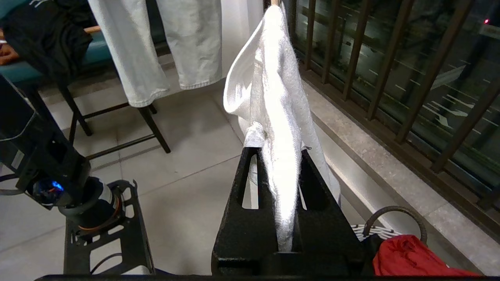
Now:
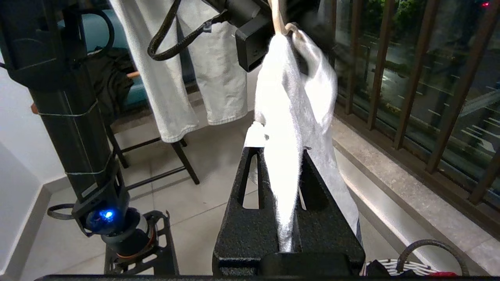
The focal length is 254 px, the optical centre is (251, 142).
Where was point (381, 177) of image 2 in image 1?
[353, 147]
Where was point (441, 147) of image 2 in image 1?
[411, 119]
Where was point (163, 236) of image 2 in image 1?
[130, 206]
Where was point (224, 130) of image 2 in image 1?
[197, 95]
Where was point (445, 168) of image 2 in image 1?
[413, 139]
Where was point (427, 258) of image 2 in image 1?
[388, 221]
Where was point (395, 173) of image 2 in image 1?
[367, 143]
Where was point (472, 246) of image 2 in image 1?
[430, 211]
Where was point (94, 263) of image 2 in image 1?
[56, 235]
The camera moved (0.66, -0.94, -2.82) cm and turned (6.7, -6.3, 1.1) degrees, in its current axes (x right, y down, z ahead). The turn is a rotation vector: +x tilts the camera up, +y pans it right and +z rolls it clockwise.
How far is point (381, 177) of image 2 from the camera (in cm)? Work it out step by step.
Same point in image 1: (353, 147)
Lens distortion: small
Without the rotation = (353, 147) rotated by (-6.7, 6.3, -1.1) degrees = (389, 176)
Shift in x = 389 - 381 = 8 px, too small to triangulate
Estimated depth ≈ 83.3 cm
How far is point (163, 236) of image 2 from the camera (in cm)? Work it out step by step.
Same point in image 1: (130, 206)
Lens distortion: small
Without the rotation = (130, 206) rotated by (-6.7, 6.3, -1.1) degrees = (160, 237)
Shift in x = 160 - 163 = -3 px, too small to triangulate
Estimated depth ≈ 62.2 cm
